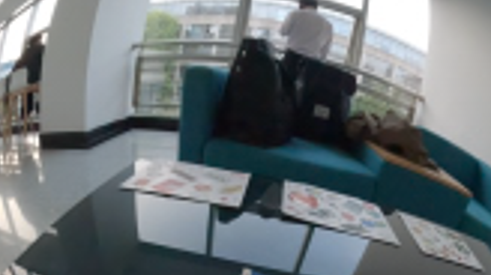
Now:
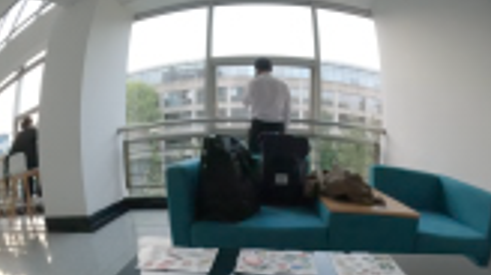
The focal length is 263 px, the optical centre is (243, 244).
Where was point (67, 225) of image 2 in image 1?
[62, 141]
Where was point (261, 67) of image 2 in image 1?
[307, 3]
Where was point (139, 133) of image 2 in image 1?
[156, 50]
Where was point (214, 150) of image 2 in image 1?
[254, 54]
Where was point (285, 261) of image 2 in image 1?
[350, 211]
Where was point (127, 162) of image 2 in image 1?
[137, 79]
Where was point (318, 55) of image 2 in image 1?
[366, 8]
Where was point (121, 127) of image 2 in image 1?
[137, 42]
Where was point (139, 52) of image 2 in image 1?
out of view
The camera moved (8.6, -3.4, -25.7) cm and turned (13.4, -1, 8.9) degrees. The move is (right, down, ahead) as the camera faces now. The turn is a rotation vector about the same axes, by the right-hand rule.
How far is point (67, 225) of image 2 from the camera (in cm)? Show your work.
Match in image 1: (62, 141)
Lens distortion: too large to triangulate
Estimated depth ≈ 251.0 cm
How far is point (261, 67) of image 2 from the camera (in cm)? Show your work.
Match in image 1: (307, 3)
Lens distortion: too large to triangulate
Estimated depth ≈ 220.2 cm
